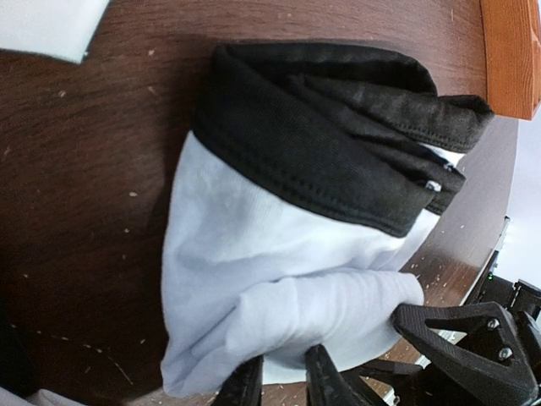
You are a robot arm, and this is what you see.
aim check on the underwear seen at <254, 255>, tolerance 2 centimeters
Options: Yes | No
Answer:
No
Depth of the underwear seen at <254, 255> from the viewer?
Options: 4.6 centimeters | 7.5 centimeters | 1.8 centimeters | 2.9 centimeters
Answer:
7.5 centimeters
